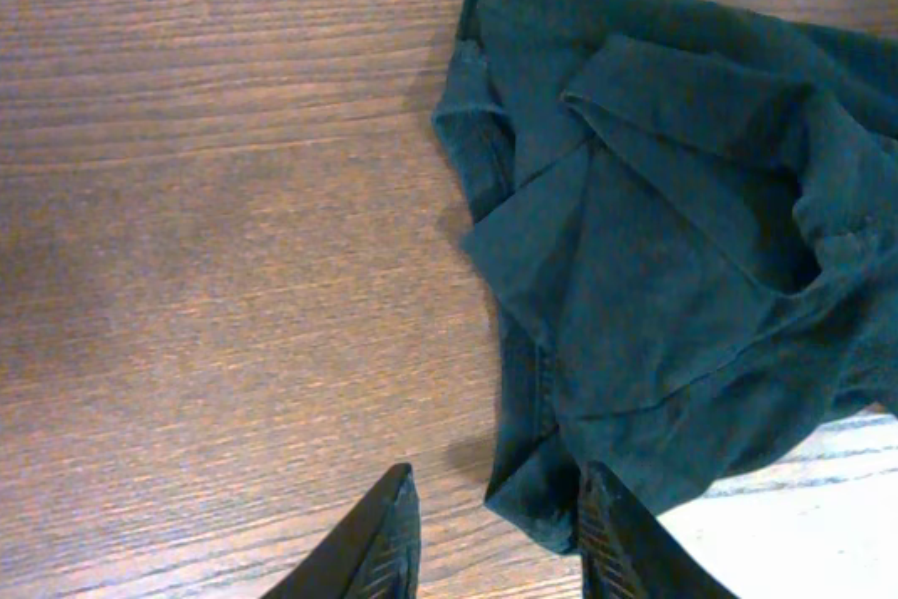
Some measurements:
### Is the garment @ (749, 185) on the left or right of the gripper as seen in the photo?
right

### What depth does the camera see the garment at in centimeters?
20.6

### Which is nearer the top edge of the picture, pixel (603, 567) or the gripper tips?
the gripper tips

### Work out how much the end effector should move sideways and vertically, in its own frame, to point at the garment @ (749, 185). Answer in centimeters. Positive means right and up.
(9.4, 2.0)

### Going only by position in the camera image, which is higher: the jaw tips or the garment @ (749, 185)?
the garment @ (749, 185)

